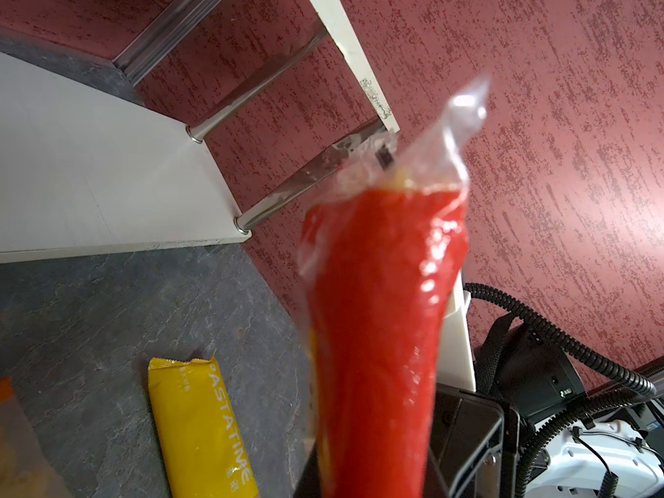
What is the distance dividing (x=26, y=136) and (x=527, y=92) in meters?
0.66

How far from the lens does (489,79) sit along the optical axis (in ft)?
1.77

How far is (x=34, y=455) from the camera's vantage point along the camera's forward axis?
24.1 cm

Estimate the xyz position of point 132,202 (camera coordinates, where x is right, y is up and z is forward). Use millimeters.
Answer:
(-214, 48, 386)

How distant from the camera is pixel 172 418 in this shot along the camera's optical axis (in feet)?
1.16

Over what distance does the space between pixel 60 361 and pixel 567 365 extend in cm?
41.1

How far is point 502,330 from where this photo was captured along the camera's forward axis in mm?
253

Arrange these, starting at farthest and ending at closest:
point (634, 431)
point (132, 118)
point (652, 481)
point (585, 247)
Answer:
1. point (585, 247)
2. point (132, 118)
3. point (634, 431)
4. point (652, 481)

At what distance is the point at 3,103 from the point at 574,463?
0.60m

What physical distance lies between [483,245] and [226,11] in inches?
24.30

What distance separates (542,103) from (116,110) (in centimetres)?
64.1

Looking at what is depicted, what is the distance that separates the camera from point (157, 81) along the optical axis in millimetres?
663

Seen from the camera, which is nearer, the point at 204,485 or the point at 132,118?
the point at 204,485

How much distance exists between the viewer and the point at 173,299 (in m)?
0.45

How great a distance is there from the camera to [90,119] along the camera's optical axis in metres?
0.40

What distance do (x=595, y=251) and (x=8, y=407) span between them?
0.79 m

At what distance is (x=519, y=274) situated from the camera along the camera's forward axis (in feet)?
2.01

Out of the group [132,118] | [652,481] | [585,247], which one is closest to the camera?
[652,481]

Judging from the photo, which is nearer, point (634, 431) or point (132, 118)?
point (634, 431)

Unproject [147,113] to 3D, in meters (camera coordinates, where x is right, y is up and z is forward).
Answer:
(-0.252, 0.177, 0.487)

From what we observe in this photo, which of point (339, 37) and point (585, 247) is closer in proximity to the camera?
point (339, 37)

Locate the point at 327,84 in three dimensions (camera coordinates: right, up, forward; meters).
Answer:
(-0.005, 0.278, 0.598)

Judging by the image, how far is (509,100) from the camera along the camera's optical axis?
21.28 inches
